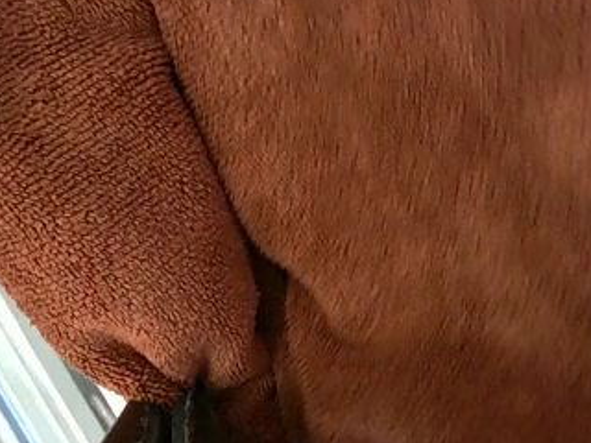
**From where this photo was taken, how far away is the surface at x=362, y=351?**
Somewhere near 0.126 m.

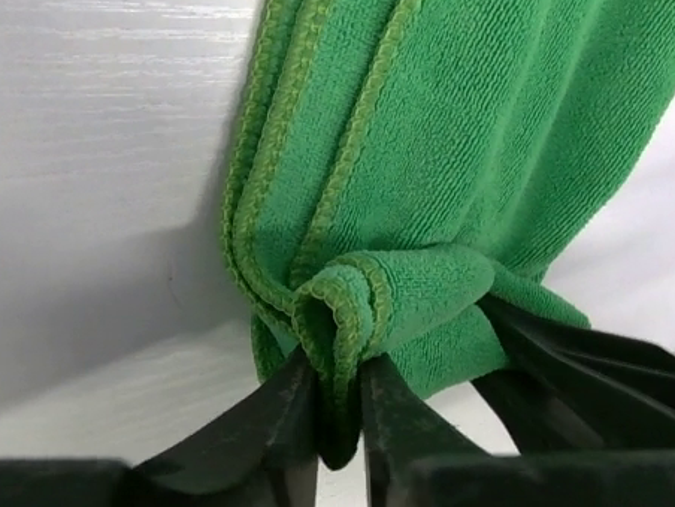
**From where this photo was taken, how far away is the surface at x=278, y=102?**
Somewhere near 0.130 m.

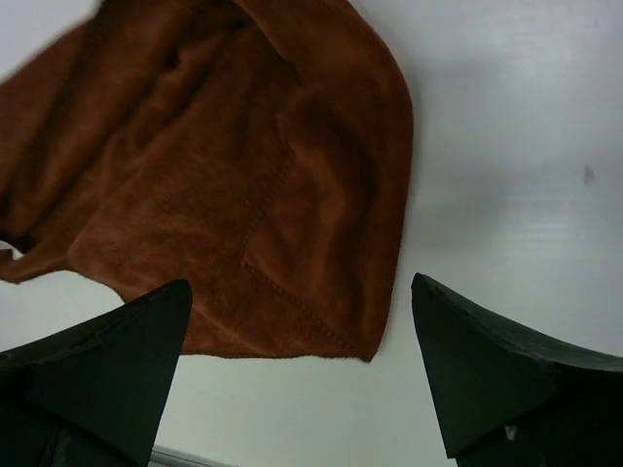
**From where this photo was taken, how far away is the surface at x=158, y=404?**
Somewhere near 0.118 m.

